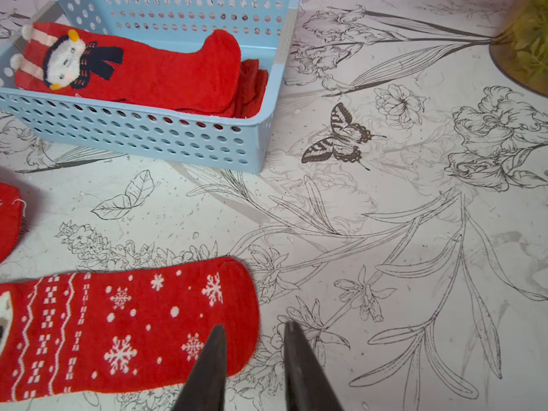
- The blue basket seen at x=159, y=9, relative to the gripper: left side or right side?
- Left
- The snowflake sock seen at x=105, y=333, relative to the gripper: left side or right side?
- Left
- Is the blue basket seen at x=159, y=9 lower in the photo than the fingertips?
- No
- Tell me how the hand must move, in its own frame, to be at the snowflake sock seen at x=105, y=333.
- Left: 11.6 cm; down: 10.3 cm; forward: 7.8 cm
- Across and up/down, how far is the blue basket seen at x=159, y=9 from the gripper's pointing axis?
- Left: 13.1 cm; up: 11.9 cm
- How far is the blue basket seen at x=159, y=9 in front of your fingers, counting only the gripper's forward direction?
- Roughly 36.4 cm
